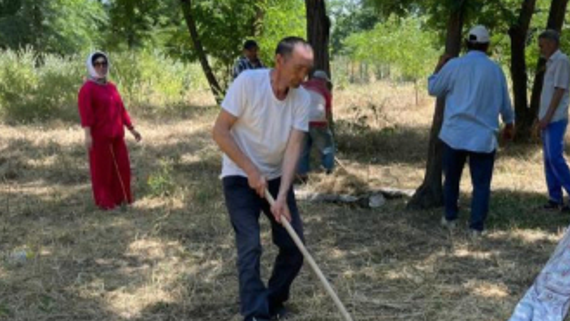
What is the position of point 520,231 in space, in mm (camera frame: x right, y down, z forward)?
(2058, 620, 6153)

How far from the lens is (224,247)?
6.13 metres

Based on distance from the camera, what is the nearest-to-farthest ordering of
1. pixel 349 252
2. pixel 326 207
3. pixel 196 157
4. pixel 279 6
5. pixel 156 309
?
pixel 156 309, pixel 349 252, pixel 326 207, pixel 196 157, pixel 279 6

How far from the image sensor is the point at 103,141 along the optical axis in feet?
25.0

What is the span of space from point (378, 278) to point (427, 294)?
0.47 m

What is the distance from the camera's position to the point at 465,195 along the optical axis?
7947mm

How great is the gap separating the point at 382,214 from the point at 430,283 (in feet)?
7.07

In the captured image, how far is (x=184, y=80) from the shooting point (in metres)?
19.8

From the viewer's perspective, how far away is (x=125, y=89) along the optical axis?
18184 mm

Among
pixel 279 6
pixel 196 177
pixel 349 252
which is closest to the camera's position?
pixel 349 252

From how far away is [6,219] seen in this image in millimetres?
7358

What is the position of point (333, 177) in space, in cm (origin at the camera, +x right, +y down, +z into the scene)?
(56, 20, 837)

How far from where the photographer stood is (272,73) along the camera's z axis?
161 inches

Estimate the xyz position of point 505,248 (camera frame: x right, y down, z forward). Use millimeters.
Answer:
(1767, 710, 5665)

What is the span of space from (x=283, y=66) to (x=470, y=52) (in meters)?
2.59

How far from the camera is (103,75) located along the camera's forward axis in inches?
294

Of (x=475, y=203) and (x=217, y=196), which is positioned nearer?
(x=475, y=203)

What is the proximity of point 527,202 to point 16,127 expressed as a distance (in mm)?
9990

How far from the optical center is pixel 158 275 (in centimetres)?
545

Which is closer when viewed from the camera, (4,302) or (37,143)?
(4,302)

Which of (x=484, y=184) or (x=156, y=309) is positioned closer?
(x=156, y=309)

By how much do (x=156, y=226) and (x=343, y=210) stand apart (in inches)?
71.9

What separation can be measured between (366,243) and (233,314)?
70.6 inches
